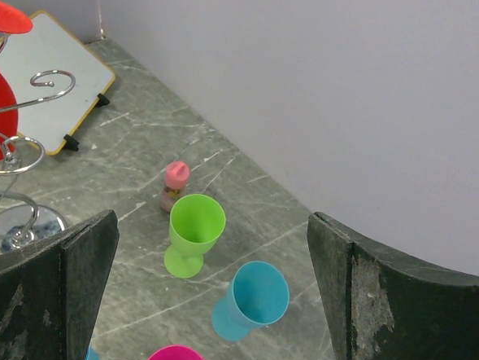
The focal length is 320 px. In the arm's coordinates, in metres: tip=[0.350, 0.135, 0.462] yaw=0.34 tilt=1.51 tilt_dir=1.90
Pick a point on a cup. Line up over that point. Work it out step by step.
Cup: pixel (198, 217)
Where the gripper would land: (159, 351)
Gap right in the picture ≈ 0.034 m
Gap up in the picture ≈ 0.183 m
Picture right, in the arm's axes = (cos(yaw), sin(yaw)) = (cos(0.34), sin(0.34)) = (0.943, 0.333)
Picture up, in the arm's axes = (-sin(yaw), cos(yaw)) = (-0.333, 0.943)
Move = gap right × picture right + gap up × picture up = 0.034 × (0.943, 0.333) + 0.183 × (-0.333, 0.943) = (-0.029, 0.184) m
New position = tip + move = (0.350, 0.135) + (-0.029, 0.184) = (0.321, 0.319) m
Distance to move = √((-0.029)² + 0.184²) = 0.186 m
Lined up to begin with (within 0.02 m)? 0.186 ≥ 0.02, so no
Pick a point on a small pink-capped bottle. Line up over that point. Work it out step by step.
Small pink-capped bottle: pixel (178, 170)
Where the gripper would land: (159, 351)
Gap right in the picture ≈ -0.007 m (as if seen from straight overhead; perspective puts the point's pixel right of the landing spot)
Gap up in the picture ≈ 0.265 m
Picture right, in the arm's axes = (cos(yaw), sin(yaw)) = (cos(0.34), sin(0.34)) = (0.943, 0.333)
Picture up, in the arm's axes = (-sin(yaw), cos(yaw)) = (-0.333, 0.943)
Move = gap right × picture right + gap up × picture up = -0.007 × (0.943, 0.333) + 0.265 × (-0.333, 0.943) = (-0.095, 0.248) m
New position = tip + move = (0.350, 0.135) + (-0.095, 0.248) = (0.255, 0.383) m
Distance to move = √((-0.095)² + 0.248²) = 0.266 m
Lined up to begin with (within 0.02 m)? 0.266 ≥ 0.02, so no
